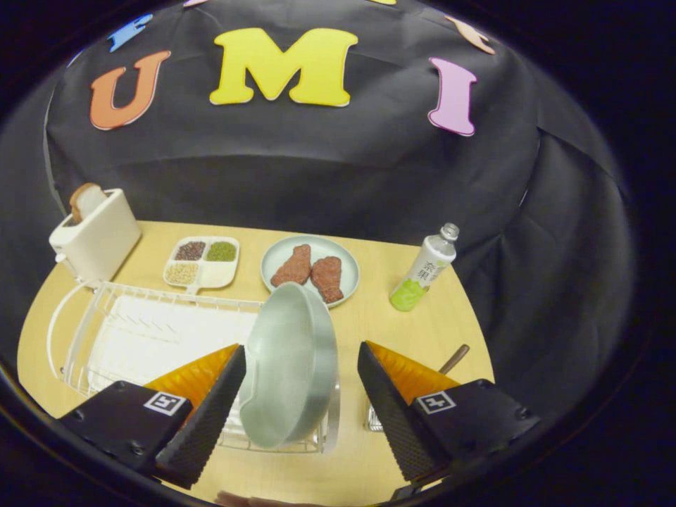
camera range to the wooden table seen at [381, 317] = 41.7 cm.
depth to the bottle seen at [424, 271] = 35.6 cm.
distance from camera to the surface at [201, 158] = 45.7 cm.
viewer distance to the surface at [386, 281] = 49.8 cm.
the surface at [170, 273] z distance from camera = 36.5 cm.
